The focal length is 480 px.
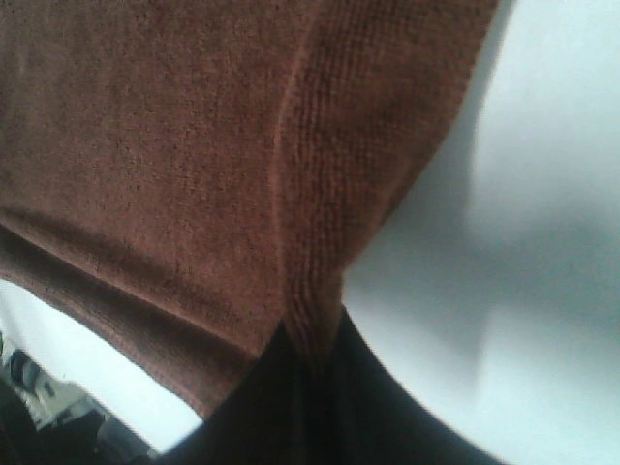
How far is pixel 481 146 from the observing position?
101 mm

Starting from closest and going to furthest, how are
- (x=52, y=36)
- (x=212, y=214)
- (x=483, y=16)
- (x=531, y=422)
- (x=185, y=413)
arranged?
(x=483, y=16) < (x=531, y=422) < (x=212, y=214) < (x=52, y=36) < (x=185, y=413)

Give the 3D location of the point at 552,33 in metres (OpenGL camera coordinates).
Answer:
(0.043, 0.032, -0.086)

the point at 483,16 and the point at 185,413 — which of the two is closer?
the point at 483,16

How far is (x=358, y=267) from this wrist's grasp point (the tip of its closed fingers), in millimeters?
27

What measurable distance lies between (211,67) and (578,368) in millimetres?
123

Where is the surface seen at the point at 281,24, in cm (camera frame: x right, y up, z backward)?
(-0.7, 4.9, -12.5)

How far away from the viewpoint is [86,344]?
31.3cm

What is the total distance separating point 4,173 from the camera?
253mm

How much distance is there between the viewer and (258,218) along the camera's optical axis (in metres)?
0.149

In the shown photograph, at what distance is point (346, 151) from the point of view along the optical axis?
10.7cm

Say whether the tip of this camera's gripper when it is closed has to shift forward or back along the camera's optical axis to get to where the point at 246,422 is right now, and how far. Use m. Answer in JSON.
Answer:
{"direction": "back", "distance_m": 0.050}

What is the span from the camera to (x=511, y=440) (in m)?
0.125

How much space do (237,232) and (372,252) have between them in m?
0.048

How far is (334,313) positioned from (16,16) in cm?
19.7

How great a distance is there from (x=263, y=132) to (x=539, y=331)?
0.087 metres

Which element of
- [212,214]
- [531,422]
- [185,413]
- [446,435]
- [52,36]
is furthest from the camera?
[185,413]

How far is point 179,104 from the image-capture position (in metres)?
0.157

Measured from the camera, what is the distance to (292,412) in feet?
0.241

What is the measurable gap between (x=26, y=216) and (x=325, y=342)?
213 millimetres

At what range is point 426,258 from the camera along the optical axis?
0.120 metres

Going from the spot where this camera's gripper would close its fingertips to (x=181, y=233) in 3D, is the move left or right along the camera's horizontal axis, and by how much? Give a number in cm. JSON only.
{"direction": "left", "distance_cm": 4.6}

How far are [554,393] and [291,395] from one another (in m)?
0.069

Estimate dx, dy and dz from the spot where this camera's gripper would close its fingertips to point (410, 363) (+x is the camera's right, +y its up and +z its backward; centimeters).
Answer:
(2.8, -1.0, -1.7)

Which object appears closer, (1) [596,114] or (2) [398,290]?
(1) [596,114]

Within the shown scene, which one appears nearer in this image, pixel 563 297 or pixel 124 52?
pixel 563 297

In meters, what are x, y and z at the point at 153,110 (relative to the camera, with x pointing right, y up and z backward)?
(-0.054, 0.036, -0.167)
